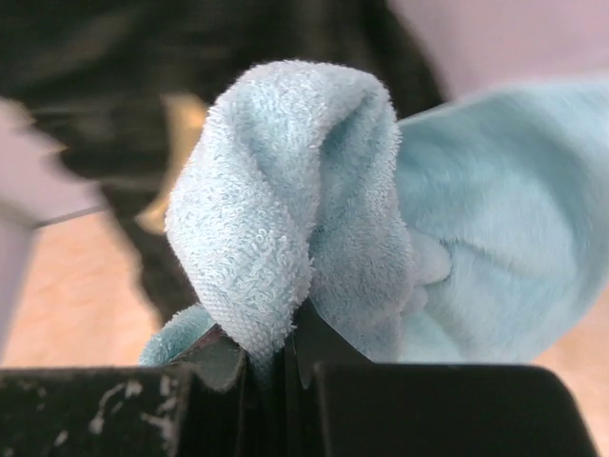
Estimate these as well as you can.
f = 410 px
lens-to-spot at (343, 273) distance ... 113 millimeters
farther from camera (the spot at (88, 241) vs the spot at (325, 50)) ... the spot at (88, 241)
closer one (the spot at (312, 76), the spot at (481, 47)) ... the spot at (312, 76)
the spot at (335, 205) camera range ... 111 millimeters
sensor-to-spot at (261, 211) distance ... 84 millimeters
